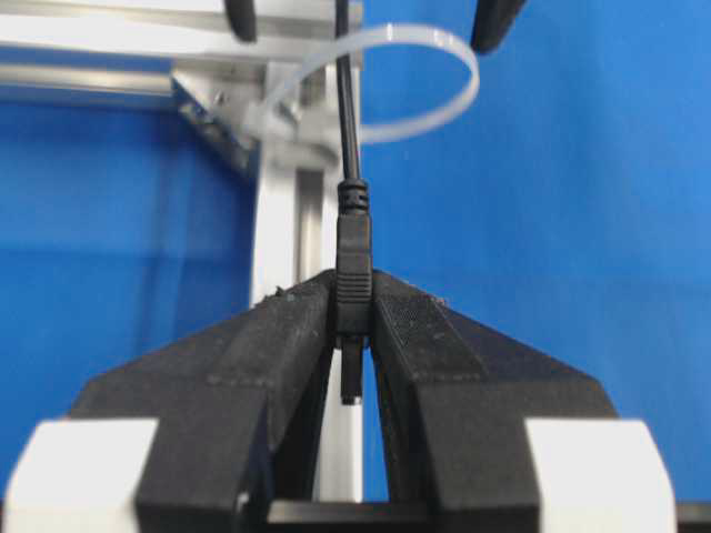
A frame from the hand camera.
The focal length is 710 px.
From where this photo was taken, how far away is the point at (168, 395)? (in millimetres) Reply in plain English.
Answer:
The point at (168, 395) has a depth from the camera of 74 millimetres.
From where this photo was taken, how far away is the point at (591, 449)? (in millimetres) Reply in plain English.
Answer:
The point at (591, 449) has a depth from the camera of 65 millimetres.
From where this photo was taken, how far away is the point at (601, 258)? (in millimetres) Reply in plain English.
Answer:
The point at (601, 258) has a depth from the camera of 234 millimetres.
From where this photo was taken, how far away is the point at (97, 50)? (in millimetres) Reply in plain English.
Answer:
The point at (97, 50) has a depth from the camera of 212 millimetres.
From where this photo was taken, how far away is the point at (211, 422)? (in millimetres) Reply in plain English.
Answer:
The point at (211, 422) has a depth from the camera of 69 millimetres.
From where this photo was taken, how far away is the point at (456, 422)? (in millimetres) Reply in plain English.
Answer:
The point at (456, 422) has a depth from the camera of 69 millimetres.
